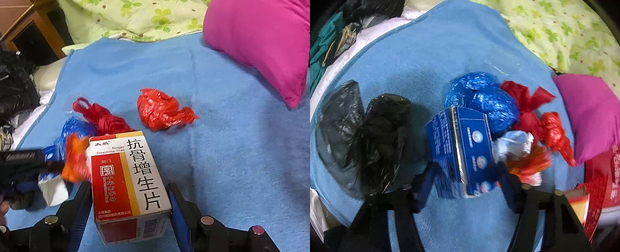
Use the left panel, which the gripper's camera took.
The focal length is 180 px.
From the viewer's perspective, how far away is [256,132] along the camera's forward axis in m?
0.23

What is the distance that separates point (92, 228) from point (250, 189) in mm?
203

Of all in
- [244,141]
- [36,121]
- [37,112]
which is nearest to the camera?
[244,141]

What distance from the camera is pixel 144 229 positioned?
4.09 inches

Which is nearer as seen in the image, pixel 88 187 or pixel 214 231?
pixel 214 231

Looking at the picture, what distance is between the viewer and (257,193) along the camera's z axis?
0.557 feet

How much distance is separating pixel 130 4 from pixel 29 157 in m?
0.83

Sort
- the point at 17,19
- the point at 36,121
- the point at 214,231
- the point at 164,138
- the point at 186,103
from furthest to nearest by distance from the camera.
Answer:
the point at 17,19 > the point at 36,121 > the point at 186,103 > the point at 164,138 > the point at 214,231

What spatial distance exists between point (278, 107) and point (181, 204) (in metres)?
0.25

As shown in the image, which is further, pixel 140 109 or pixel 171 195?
pixel 140 109

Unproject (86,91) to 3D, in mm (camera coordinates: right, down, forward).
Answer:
(-208, -107, 520)

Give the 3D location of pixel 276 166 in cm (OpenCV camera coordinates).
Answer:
(15.3, 4.6, 18.2)

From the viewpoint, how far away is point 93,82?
0.55 meters

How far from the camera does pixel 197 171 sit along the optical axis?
0.21m

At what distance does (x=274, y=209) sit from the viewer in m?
0.15

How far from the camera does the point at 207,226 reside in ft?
0.24

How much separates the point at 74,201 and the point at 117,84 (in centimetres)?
42.1

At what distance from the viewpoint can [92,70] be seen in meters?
0.59

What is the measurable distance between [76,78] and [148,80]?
0.33m

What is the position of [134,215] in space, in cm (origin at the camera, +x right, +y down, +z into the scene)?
(-1.1, 5.0, 9.2)

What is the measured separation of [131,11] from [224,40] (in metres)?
0.56

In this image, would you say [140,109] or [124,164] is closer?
[124,164]

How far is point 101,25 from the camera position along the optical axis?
0.87m
